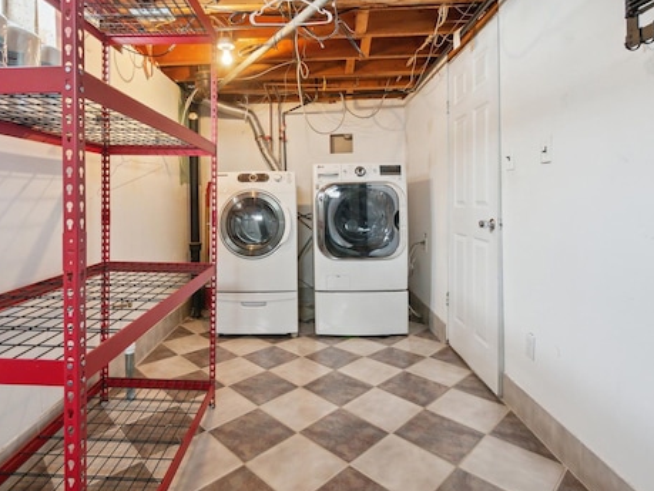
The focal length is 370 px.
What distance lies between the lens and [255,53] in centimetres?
237

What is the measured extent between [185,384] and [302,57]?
227cm

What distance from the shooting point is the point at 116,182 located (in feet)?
6.89

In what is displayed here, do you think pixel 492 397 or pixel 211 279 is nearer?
pixel 211 279

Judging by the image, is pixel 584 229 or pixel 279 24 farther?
pixel 279 24

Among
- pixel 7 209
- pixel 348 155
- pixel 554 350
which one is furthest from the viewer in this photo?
pixel 348 155

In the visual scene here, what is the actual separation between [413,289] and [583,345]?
210 centimetres

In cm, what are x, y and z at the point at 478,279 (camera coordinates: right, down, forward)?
(86, 18, 230)

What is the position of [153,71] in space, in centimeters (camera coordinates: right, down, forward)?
(-132, -132, 257)

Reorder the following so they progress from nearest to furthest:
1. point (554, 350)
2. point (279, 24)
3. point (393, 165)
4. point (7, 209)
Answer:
1. point (7, 209)
2. point (554, 350)
3. point (279, 24)
4. point (393, 165)

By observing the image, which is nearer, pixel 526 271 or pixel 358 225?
pixel 526 271

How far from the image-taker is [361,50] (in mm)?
2554

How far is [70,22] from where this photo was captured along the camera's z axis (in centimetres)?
59

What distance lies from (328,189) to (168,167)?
1.33 metres

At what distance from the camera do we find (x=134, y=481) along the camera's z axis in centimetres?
138

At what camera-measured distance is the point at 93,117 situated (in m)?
1.19

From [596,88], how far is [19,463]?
95.2 inches

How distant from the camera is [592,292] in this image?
1.45 m

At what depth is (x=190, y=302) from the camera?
3.37 metres

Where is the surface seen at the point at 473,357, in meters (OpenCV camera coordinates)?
(0.85, 0.65, 2.39)

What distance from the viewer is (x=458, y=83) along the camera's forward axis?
2.48 meters

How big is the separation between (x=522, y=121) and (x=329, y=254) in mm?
1602

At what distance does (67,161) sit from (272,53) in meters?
2.26
